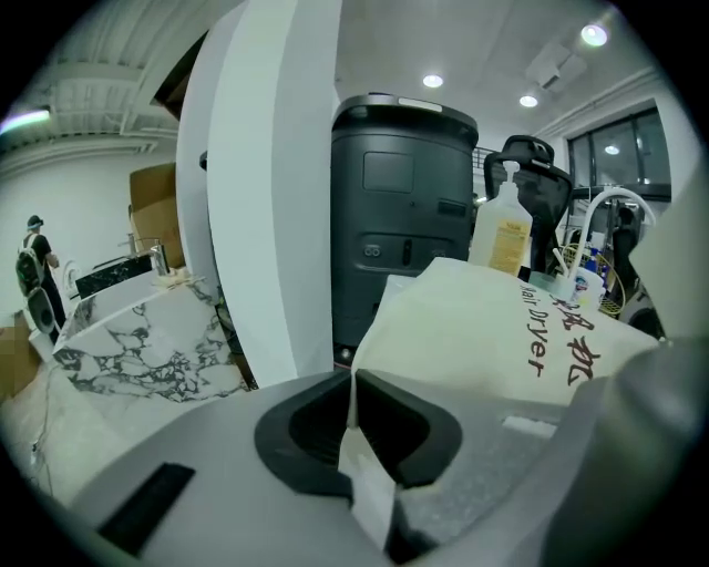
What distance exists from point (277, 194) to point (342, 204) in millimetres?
286

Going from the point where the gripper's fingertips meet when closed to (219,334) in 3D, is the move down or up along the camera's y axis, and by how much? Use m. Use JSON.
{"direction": "down", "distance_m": 0.104}

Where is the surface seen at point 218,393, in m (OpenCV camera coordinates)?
(-0.477, 0.382, 0.434)

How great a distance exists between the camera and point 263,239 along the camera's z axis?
279 millimetres

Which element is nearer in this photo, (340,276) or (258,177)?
(258,177)

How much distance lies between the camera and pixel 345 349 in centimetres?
69.0

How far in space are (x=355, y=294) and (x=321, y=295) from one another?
0.472ft

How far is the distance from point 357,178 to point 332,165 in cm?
10.3

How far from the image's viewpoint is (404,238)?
0.517 m

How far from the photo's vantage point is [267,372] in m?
0.447

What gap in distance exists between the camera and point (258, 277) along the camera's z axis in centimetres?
31.4

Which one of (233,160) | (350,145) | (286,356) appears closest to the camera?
(233,160)

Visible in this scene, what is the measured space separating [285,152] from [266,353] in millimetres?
472

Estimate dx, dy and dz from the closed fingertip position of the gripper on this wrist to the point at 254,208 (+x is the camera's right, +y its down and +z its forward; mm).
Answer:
(-188, -193, 151)

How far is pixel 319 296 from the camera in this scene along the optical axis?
483 mm

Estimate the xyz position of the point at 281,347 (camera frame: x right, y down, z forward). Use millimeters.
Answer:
(-174, 149, 374)

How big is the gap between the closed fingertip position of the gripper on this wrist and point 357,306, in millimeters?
505

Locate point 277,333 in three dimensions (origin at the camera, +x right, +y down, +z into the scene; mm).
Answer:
(-177, 111, 360)

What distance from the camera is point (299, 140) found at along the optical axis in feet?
0.876

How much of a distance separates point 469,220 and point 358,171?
0.417 metres

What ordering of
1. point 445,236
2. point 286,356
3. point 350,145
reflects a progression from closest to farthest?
point 286,356, point 350,145, point 445,236

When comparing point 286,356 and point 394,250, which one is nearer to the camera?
point 286,356

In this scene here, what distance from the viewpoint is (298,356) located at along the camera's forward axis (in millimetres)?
400

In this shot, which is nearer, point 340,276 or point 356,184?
point 356,184

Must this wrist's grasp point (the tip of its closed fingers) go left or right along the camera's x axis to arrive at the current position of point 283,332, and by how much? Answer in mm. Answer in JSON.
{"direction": "left", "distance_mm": 167}

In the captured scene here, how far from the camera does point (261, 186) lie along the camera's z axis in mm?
241

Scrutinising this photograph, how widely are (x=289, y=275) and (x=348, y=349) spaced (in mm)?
475
